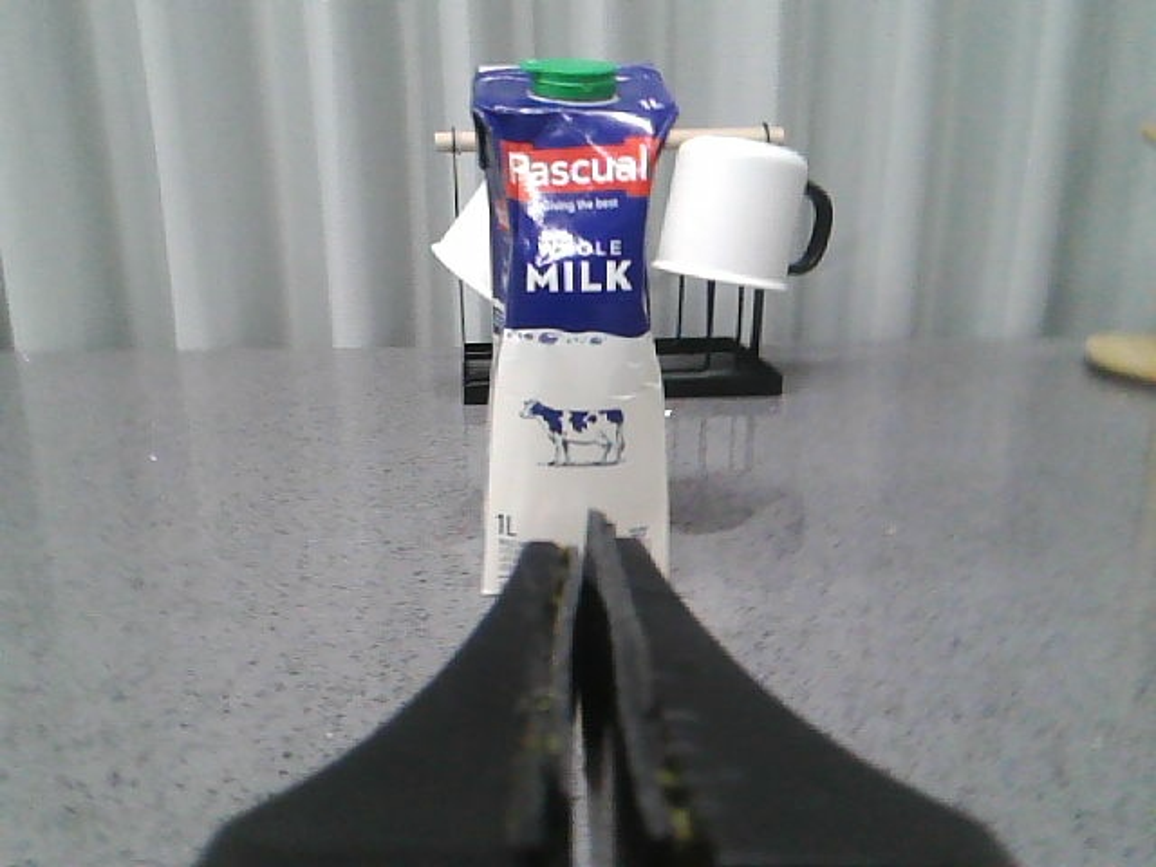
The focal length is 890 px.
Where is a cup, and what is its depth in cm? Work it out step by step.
Location: (736, 188)
Opposite edges: (735, 282), (761, 144)
Apparent span = √((761 − 735)² + (282 − 144)²) = 140 px
Physical span ≈ 8.6 cm
Depth = focal length × physical span ÷ apparent span = 890 × 8.6 ÷ 140 = 54.7 cm
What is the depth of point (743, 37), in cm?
71.9
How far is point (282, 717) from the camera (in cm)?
28.0
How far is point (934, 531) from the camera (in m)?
0.420
